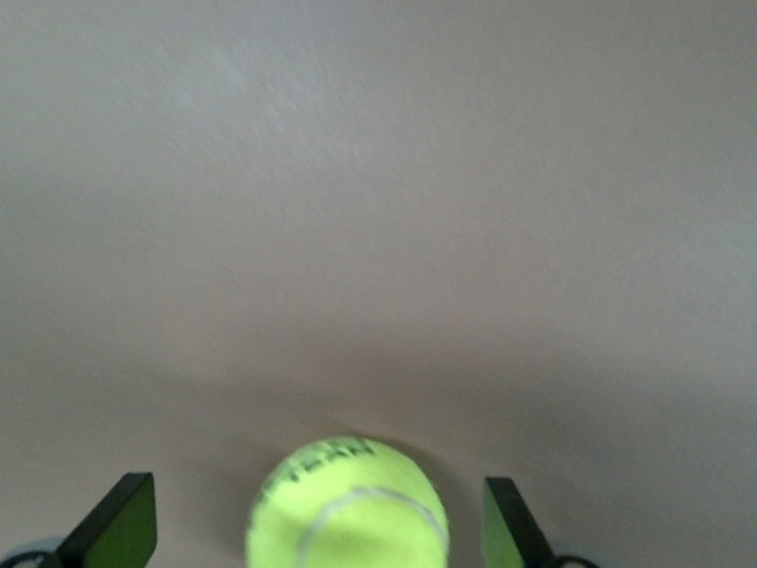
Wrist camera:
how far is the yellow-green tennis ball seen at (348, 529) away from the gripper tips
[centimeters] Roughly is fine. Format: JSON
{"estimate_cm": 2}
